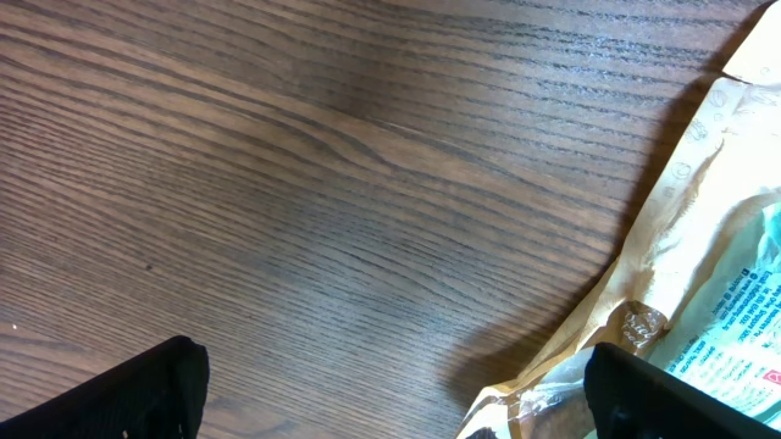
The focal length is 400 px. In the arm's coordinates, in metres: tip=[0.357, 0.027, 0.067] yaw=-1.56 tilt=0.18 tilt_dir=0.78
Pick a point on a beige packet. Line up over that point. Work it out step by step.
Beige packet: pixel (720, 181)
Spot straight below the gripper: (413, 245)
Offset right in the picture ~ 0.100 m
Offset up in the picture ~ 0.036 m
Picture right, in the arm's axes = (cos(yaw), sin(yaw)) = (cos(-1.56), sin(-1.56)) = (0.011, -1.000)
Picture up, in the arm's axes = (-sin(yaw), cos(yaw)) = (1.000, 0.011)
Move = offset right * picture right + offset up * picture up = 0.100 * (0.011, -1.000) + 0.036 * (1.000, 0.011) = (0.037, -0.100) m
Target = tip + move = (0.357, 0.027) + (0.037, -0.100) = (0.394, -0.073) m
Distance to move = sqrt(0.037**2 + (-0.100)**2) = 0.107 m
Already lined up (within 0.02 m)? 0.107 >= 0.02, so no
